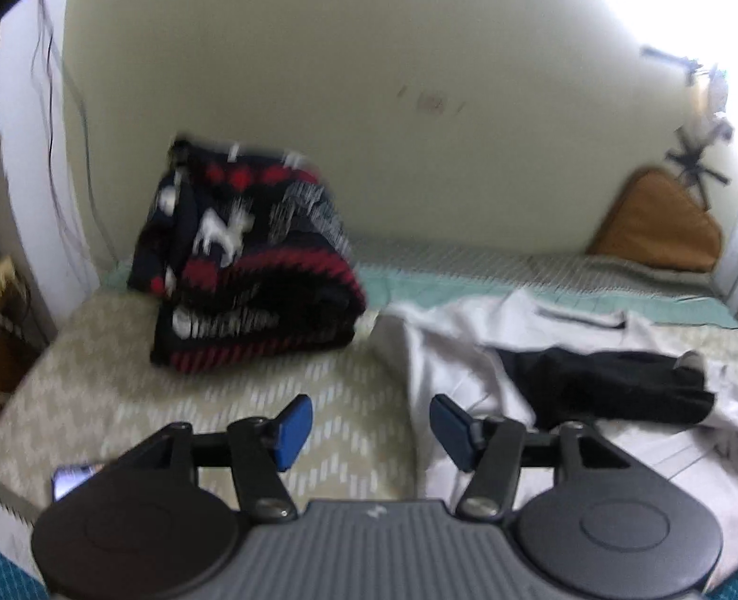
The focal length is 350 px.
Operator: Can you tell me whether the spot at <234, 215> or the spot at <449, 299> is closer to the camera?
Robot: spot at <234, 215>
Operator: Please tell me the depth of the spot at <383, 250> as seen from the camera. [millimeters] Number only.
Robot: 490
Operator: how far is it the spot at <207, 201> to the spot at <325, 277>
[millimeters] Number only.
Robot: 149
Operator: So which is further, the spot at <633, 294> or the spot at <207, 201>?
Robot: spot at <633, 294>
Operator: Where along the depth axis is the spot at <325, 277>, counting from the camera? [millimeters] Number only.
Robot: 266
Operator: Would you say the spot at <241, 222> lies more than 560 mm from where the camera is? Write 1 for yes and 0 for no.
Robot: 0
